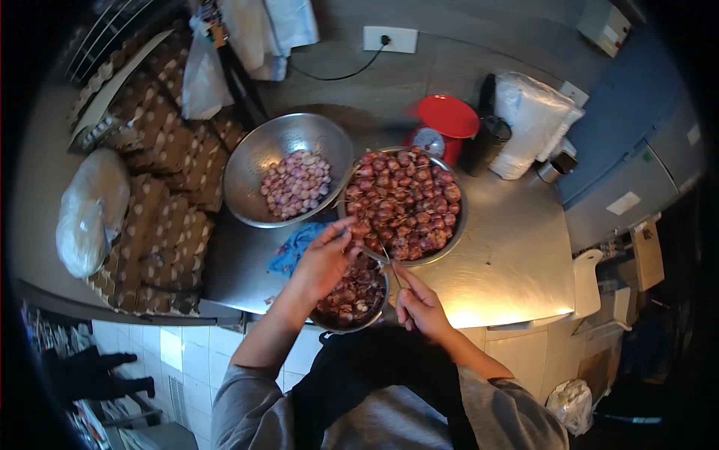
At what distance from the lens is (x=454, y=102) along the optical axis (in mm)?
507

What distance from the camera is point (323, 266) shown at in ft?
1.066

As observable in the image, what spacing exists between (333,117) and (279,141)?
194 mm

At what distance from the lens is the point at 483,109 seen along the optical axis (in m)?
0.557

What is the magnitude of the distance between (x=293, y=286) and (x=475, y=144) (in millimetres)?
577

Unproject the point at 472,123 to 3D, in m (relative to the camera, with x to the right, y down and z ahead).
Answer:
(0.289, -0.283, 0.515)

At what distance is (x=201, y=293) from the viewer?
506mm

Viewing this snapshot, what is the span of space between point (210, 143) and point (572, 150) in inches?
43.57

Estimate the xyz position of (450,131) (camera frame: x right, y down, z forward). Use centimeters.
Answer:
(22.3, -25.6, 52.5)

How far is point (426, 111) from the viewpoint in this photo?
52.0 cm

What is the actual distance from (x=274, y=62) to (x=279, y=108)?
19.7cm

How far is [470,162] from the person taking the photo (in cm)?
60.7

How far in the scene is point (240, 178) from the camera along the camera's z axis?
0.544 metres

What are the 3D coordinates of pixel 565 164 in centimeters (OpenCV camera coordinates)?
(68.4, -22.4, 52.5)

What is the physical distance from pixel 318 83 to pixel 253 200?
372mm

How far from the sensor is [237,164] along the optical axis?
1.750ft

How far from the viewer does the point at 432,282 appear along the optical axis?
561 millimetres
